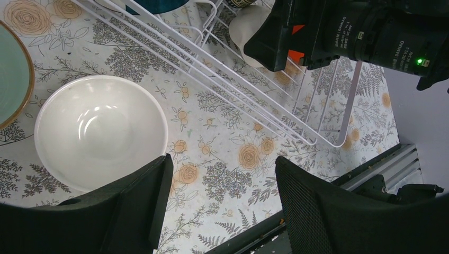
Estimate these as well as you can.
Does the pale green bowl located at [16, 63] lie closer than 5 inches to the tips of the claw? (yes/no)
No.
Robot self-check: advance 1 inch in gripper direction; still short of the white bowl located at [101, 129]? (yes/no)
Yes.
Camera view: the white bowl located at [101, 129] left or right of the gripper?
Going by the photo, left.
